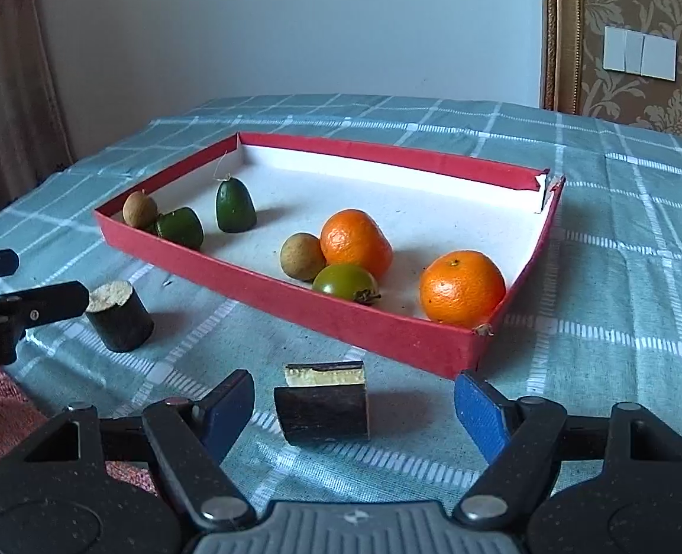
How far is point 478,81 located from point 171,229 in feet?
2.44

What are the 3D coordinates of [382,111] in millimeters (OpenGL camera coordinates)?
(58, 234, -594)

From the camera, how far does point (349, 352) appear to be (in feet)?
0.73

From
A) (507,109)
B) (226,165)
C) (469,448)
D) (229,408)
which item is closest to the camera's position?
(229,408)

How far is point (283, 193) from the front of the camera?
14.92 inches

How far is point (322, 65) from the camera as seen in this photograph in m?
0.87

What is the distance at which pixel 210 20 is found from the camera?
0.85 metres

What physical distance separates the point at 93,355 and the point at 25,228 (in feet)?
0.94

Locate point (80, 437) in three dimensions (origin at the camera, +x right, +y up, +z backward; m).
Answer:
(-0.050, -0.031, -0.071)

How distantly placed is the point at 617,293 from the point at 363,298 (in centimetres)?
16.0

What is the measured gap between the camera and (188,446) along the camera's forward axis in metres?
0.07

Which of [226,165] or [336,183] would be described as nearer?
[336,183]

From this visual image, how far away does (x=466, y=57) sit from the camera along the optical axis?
0.79m

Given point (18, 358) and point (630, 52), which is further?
point (630, 52)

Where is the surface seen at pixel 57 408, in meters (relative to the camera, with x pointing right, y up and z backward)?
(-0.156, -0.072, -0.199)

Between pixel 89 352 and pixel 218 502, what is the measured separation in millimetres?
225

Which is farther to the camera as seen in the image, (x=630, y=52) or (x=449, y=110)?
(x=630, y=52)

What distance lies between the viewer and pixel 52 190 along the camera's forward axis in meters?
0.49

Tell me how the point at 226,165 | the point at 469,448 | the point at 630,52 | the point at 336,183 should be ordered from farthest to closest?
1. the point at 630,52
2. the point at 226,165
3. the point at 336,183
4. the point at 469,448

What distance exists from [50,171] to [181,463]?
1.33m

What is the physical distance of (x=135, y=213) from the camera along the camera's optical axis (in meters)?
0.28

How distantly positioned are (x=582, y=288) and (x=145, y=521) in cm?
26.2

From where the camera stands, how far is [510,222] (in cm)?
30.5
